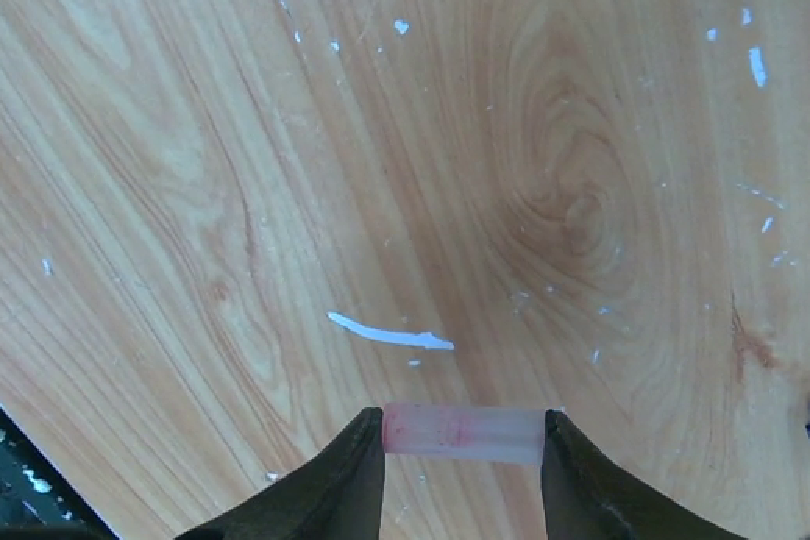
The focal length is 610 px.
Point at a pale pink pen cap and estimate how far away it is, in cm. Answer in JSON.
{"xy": [483, 433], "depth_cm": 14.2}
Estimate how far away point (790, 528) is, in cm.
20.7
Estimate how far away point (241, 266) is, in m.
0.150
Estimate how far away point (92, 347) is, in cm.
15.9
